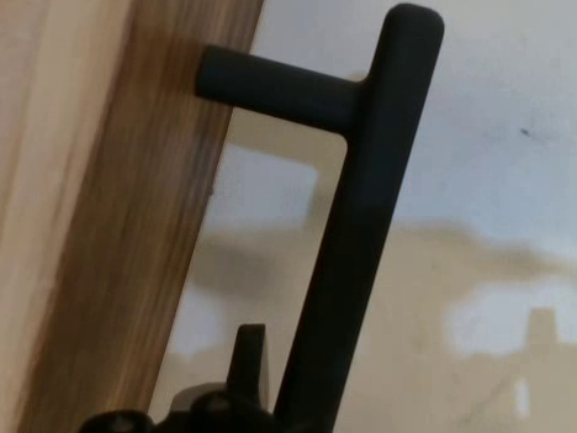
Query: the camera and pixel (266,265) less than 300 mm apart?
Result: Yes.
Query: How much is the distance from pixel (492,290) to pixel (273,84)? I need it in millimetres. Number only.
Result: 113
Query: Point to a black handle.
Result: (361,204)
